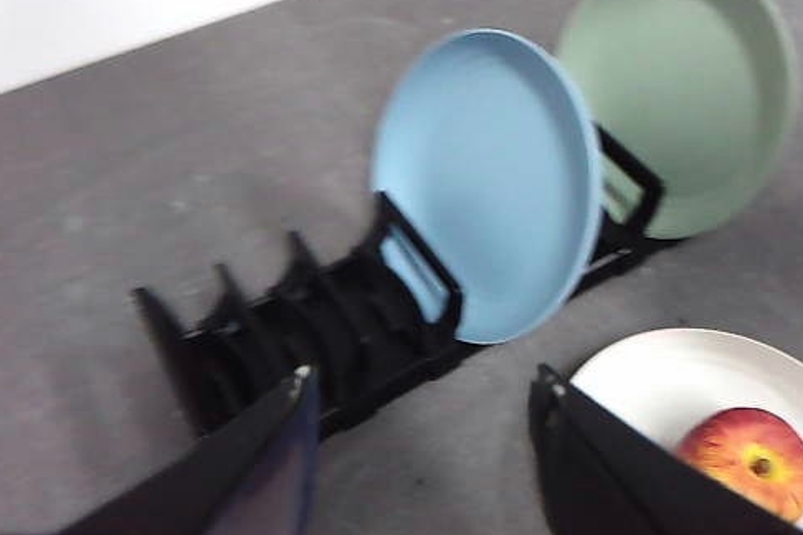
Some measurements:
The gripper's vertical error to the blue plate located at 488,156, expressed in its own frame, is 5.3 cm down.
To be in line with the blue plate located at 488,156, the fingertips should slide 4.3 cm right.
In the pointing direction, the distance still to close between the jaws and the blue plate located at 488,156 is 38.5 cm.
